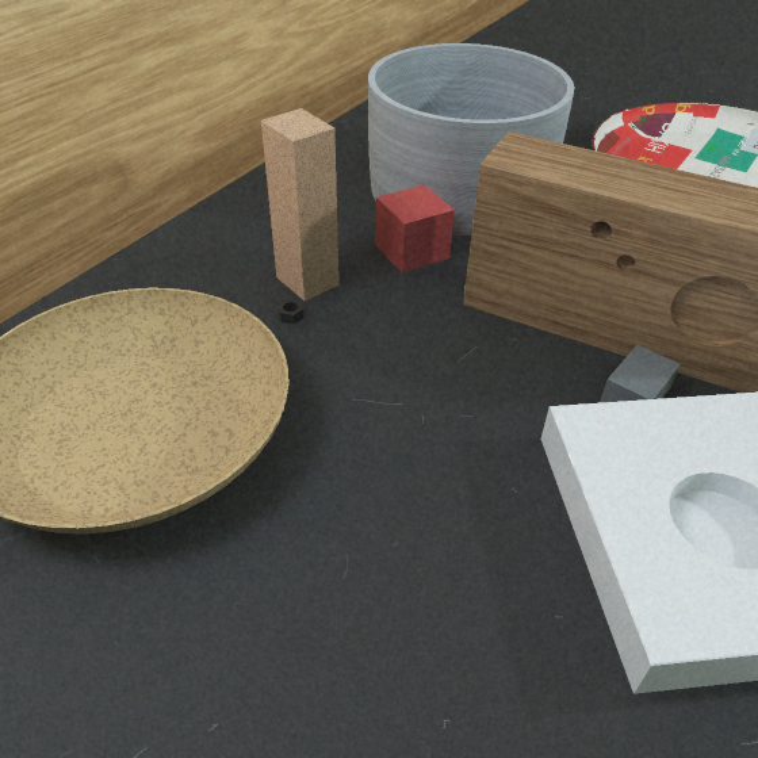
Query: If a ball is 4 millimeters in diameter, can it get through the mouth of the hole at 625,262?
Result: Yes
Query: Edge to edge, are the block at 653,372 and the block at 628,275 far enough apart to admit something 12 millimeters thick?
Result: No
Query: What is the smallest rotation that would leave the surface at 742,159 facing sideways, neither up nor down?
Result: 90°
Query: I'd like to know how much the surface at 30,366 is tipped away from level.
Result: 44°
